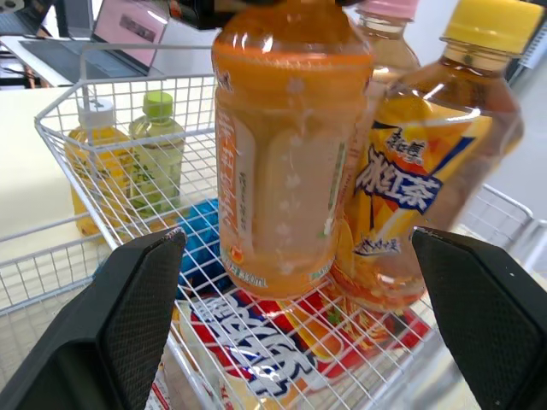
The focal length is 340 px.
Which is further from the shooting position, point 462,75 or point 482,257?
point 462,75

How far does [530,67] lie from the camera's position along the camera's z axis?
490mm

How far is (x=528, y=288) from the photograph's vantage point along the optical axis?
6.5cm

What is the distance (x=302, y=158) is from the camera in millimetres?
125

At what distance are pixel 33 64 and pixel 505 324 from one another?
1.183 metres

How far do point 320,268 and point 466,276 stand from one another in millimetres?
96

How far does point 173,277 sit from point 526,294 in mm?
82

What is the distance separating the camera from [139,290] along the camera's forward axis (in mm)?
69

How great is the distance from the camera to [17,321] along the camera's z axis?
292 millimetres

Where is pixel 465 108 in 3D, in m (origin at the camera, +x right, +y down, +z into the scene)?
(0.077, -0.040, 0.131)

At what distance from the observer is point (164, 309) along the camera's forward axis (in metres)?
0.084

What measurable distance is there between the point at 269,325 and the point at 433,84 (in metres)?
0.200

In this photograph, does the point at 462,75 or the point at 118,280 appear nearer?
the point at 118,280

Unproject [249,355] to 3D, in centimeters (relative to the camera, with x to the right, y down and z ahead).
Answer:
(-1.7, 10.7, 24.3)

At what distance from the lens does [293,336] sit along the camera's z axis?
0.258 m

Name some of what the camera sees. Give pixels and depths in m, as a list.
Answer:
- green bottle (158,149): 0.344 m

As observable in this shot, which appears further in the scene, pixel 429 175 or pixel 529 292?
pixel 429 175

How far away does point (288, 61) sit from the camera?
0.106 metres
